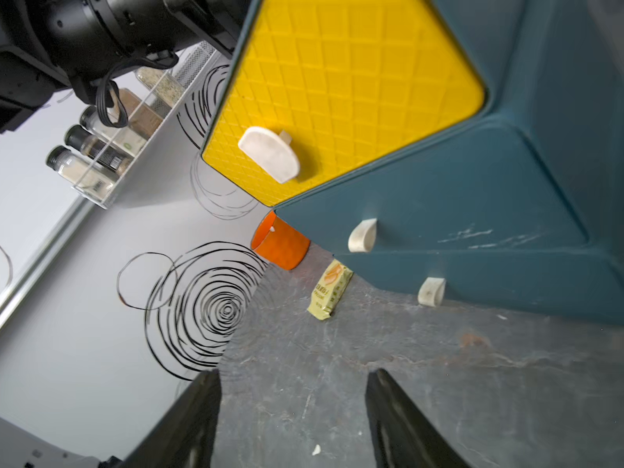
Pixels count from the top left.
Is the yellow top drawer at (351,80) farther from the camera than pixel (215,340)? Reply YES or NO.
NO
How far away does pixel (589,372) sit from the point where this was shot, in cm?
15.1 centimeters
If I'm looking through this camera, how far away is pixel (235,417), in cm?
39.1 centimeters
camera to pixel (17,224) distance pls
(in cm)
45.0 centimeters
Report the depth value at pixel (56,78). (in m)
0.191 meters
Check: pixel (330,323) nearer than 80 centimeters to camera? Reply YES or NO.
YES
